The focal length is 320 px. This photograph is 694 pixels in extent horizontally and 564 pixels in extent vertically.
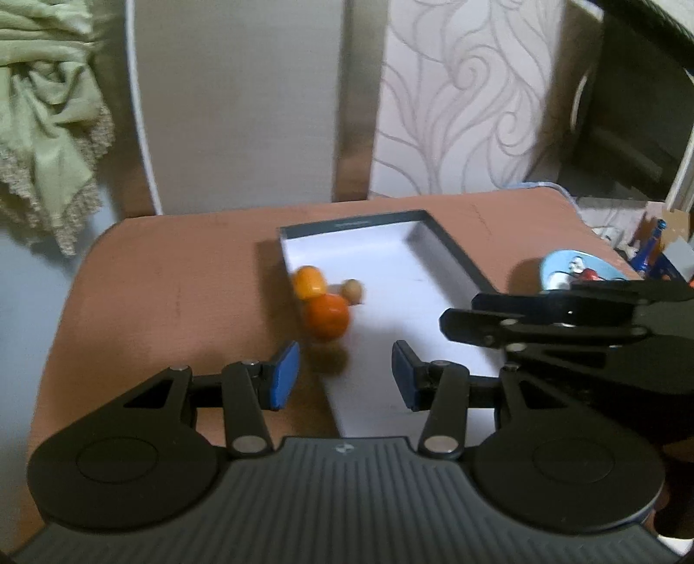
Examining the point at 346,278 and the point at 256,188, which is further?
the point at 256,188

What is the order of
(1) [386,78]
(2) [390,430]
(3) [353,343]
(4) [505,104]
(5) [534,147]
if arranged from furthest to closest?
(5) [534,147], (4) [505,104], (1) [386,78], (3) [353,343], (2) [390,430]

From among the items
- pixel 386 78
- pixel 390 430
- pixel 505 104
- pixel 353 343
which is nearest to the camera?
pixel 390 430

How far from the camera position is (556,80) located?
1.636ft

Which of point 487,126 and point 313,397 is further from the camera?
point 487,126

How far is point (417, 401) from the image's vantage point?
0.10 meters

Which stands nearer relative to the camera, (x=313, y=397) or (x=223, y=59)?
(x=313, y=397)

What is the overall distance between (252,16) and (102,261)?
1.180 feet

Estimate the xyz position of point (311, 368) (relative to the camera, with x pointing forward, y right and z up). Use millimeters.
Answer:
(251, -28, -77)

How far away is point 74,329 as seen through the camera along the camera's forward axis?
9.64 inches

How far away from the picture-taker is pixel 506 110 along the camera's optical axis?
1.746ft

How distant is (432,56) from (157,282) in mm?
518

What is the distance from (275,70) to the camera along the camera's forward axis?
354 mm

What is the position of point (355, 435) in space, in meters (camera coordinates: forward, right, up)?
(0.210, 0.006, -0.116)

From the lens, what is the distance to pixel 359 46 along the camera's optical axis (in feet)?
1.16

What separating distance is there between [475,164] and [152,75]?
0.60 m

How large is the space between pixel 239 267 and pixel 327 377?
0.529 ft

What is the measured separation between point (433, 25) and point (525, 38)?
0.704 feet

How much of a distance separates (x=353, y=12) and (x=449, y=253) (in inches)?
12.92

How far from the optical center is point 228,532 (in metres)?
0.04

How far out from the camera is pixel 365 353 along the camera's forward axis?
0.867ft

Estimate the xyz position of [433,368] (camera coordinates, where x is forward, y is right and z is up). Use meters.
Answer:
(0.108, 0.031, -0.034)

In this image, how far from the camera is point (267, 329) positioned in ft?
0.91
